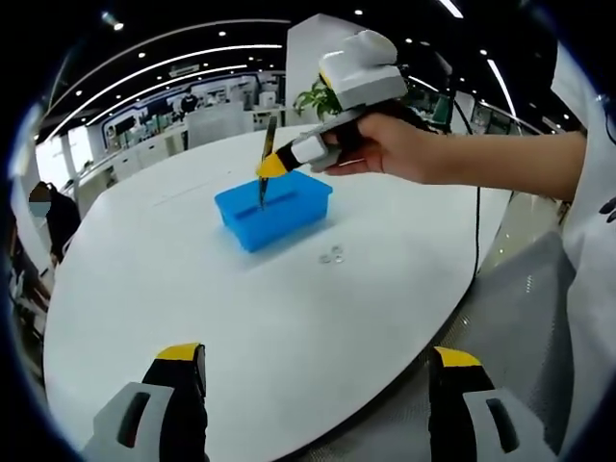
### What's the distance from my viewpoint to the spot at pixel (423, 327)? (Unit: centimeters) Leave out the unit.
20.6

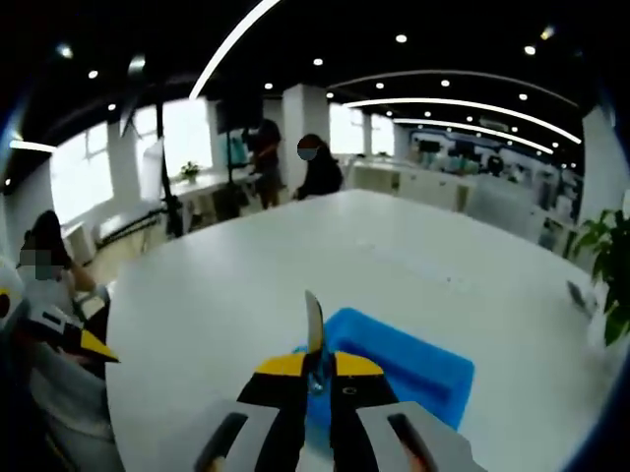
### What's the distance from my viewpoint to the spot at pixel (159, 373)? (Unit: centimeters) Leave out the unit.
18.1

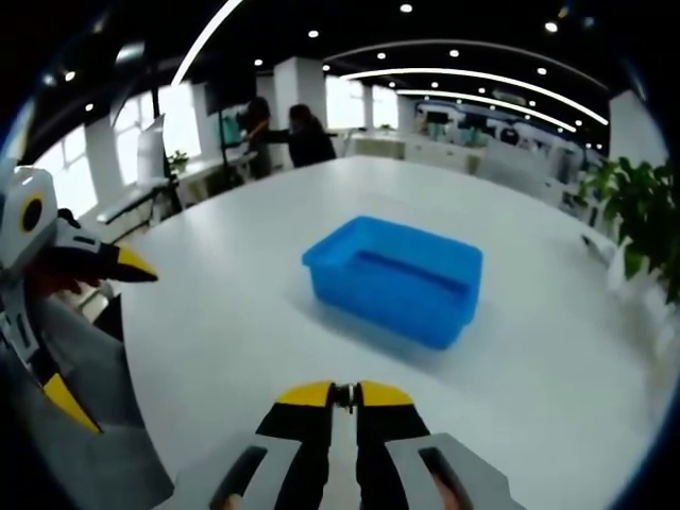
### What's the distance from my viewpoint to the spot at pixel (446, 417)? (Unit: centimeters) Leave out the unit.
13.7

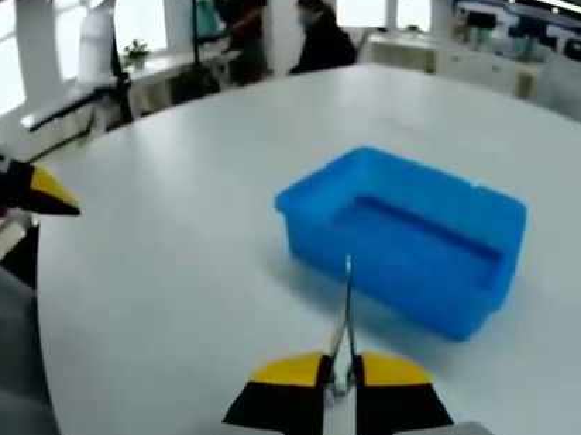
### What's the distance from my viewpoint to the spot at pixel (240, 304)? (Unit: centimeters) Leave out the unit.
21.1

